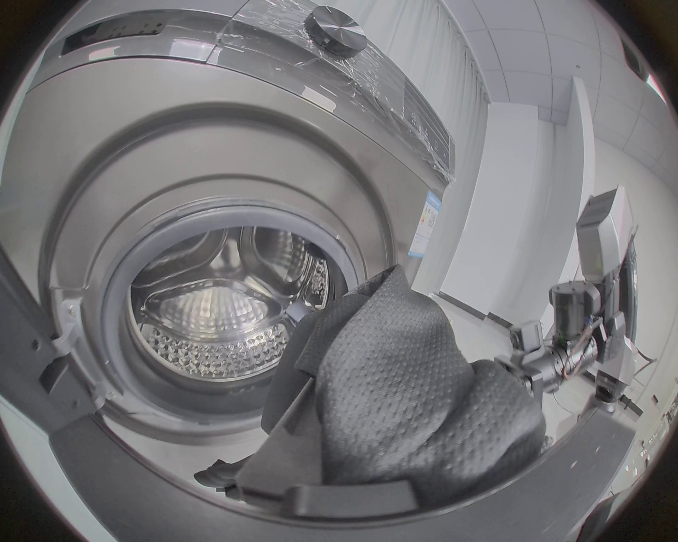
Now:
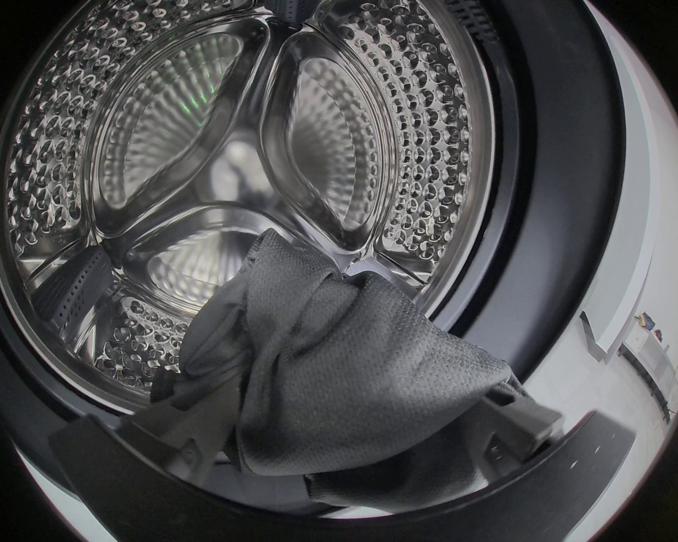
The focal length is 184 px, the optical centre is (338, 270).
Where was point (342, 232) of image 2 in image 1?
[283, 284]
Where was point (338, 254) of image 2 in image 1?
[282, 298]
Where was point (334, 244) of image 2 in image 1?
[278, 293]
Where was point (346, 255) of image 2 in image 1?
[287, 298]
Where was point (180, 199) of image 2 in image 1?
[189, 270]
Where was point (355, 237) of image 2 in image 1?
[290, 289]
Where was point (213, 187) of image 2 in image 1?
[210, 265]
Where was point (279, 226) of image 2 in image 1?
[246, 285]
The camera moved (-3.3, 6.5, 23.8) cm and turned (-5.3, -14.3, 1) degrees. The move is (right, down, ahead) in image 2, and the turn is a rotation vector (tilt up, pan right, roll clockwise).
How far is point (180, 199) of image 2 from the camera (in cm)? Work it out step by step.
Same point in image 1: (189, 270)
Lens distortion: too large to triangulate
Depth by eye: about 19.0 cm
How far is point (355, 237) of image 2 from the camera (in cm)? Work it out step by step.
Same point in image 1: (290, 289)
Lens distortion: small
Corrected for the turn = (290, 289) rotated by (5.3, 14.3, -1) degrees = (337, 272)
Disparity in y = 272 - 237 = 35 px
Pixels from centre = 272 - 270 = 2 px
Depth = (focal length * move down - pixels from centre * move ahead) / disparity = (184 * 6.5 - 2 * 23.8) / 35 = (1196 - 47.6) / 35 = 1148.4 / 35 = 32.8 cm
